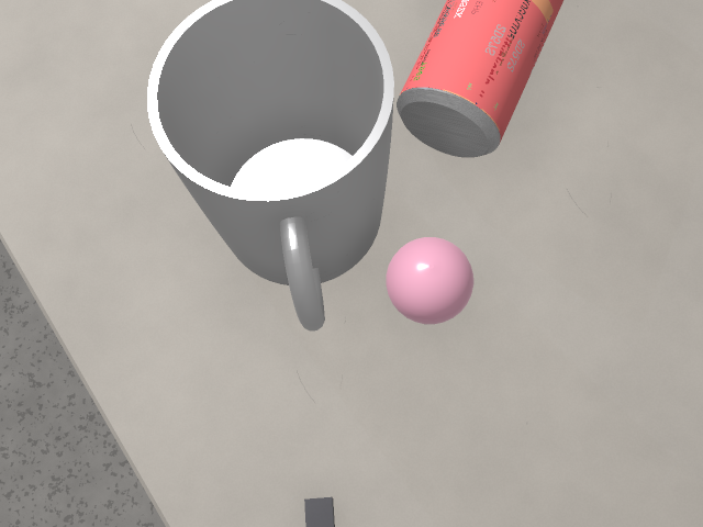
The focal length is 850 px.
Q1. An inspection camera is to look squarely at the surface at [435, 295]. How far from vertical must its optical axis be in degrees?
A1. 39

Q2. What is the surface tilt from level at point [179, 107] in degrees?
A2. 88

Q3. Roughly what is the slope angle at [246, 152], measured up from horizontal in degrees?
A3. 86

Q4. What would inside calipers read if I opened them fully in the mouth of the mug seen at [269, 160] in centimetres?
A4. 8.4

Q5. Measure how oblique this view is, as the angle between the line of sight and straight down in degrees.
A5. 20

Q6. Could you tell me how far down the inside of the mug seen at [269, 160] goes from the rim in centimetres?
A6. 10.9

